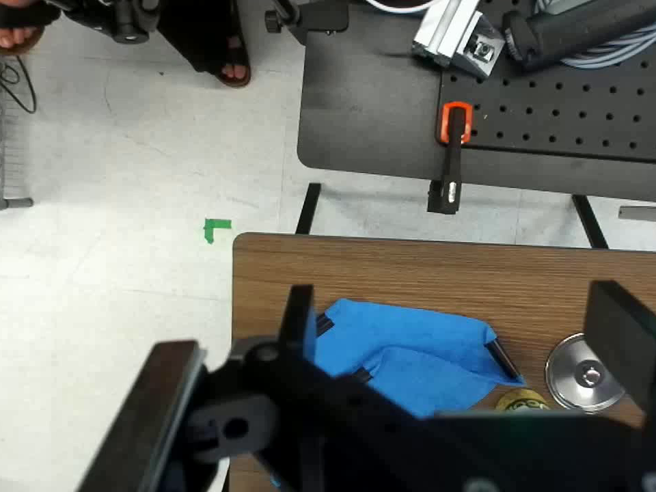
Operator: farther from camera: the spot at (x=340, y=138) than the spot at (x=82, y=359)? True or false?
Robot: false
